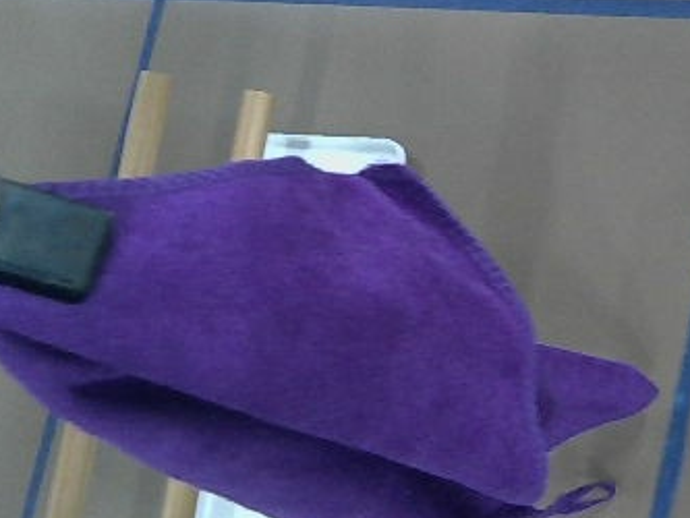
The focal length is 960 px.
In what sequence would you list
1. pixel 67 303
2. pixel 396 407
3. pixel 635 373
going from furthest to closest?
pixel 635 373
pixel 396 407
pixel 67 303

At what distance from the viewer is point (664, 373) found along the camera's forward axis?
0.44 meters

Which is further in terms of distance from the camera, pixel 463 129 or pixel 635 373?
pixel 463 129

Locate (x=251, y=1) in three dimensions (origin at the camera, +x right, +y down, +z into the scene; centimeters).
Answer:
(-6.0, -16.7, 61.7)

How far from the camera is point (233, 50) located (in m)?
0.62

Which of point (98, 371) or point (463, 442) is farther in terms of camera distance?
point (463, 442)

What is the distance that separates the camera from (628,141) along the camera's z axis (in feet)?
1.52

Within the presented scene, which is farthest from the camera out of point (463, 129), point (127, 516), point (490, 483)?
point (127, 516)

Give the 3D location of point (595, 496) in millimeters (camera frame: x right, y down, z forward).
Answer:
(118, 111, 449)

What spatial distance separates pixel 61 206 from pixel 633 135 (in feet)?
1.04

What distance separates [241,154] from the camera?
463 millimetres

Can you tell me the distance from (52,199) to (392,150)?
327mm

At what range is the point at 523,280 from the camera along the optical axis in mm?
485

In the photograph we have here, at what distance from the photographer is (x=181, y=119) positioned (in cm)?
63.6

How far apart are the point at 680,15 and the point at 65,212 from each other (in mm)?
343

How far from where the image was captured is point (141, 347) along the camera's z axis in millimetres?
228

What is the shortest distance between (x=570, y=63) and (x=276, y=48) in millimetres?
198

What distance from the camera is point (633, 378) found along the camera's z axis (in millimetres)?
435

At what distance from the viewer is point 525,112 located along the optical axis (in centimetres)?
49.6

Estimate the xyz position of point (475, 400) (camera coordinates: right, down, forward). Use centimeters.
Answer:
(3.9, 4.2, 28.4)

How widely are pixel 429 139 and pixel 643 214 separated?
0.13 meters

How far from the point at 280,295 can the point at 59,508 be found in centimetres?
25.9

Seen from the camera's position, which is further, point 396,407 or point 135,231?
point 396,407
